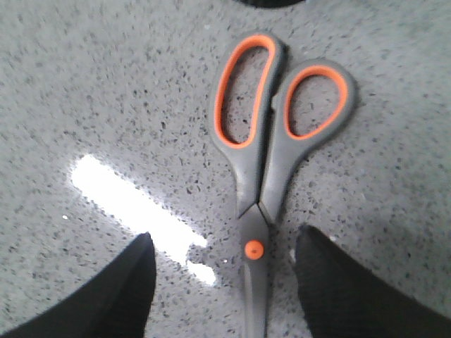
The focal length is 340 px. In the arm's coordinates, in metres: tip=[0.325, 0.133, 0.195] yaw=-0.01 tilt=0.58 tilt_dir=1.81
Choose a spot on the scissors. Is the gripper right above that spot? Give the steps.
Scissors: at (263, 161)
Spot straight below the gripper: (249, 245)
Error right in the image ~ 0.010 m
Error up in the image ~ 0.045 m
Image right, in the arm's axes = (cos(yaw), sin(yaw)) = (cos(-0.01), sin(-0.01)) = (1.000, -0.010)
Image up, in the arm's axes = (-sin(yaw), cos(yaw)) = (0.010, 1.000)
Move = error right * image right + error up * image up = 0.010 * (1.000, -0.010) + 0.045 * (0.010, 1.000) = (0.010, 0.045) m
New position = tip + move = (0.325, 0.133) + (0.010, 0.045) = (0.335, 0.178) m
Distance to move = sqrt(0.010**2 + 0.045**2) = 0.046 m
Lined up (within 0.02 m)? 0.046 >= 0.02, so no
